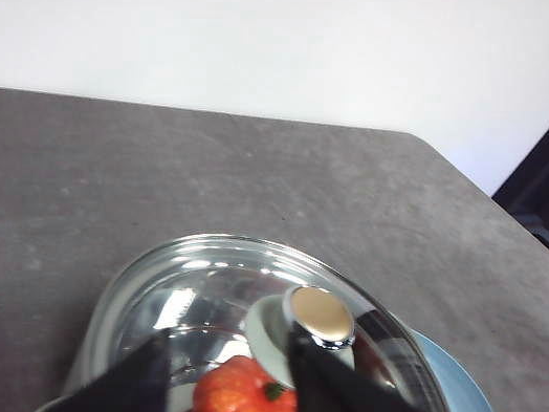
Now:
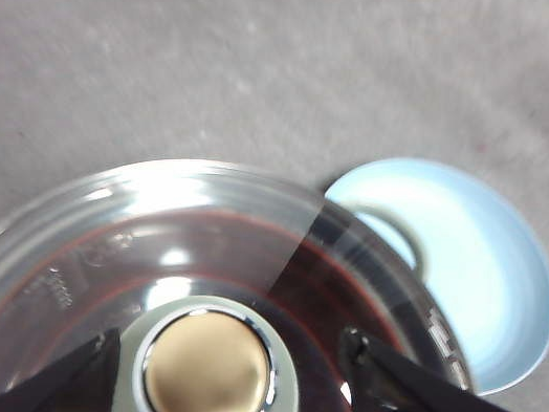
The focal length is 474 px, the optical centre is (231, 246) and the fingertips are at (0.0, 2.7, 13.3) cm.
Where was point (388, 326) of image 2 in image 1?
[383, 362]
